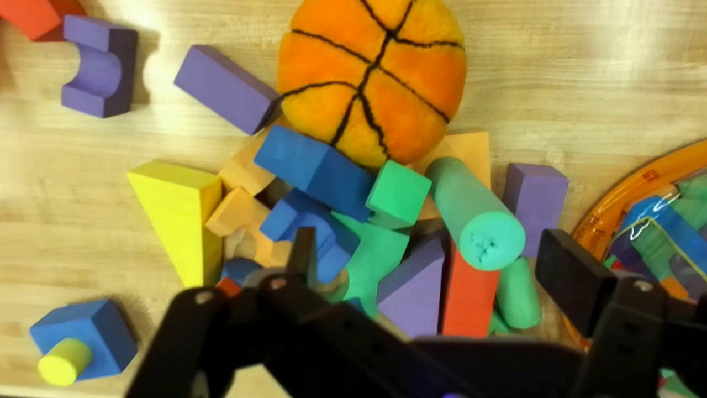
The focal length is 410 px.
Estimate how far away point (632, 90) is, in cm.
34.2
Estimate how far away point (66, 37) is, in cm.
32.7
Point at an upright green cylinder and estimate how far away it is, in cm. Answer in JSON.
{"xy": [469, 210], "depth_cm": 23.7}
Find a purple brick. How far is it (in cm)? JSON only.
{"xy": [224, 92], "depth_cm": 33.1}
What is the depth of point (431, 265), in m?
0.331
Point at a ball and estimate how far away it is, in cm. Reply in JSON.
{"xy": [372, 83], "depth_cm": 25.2}
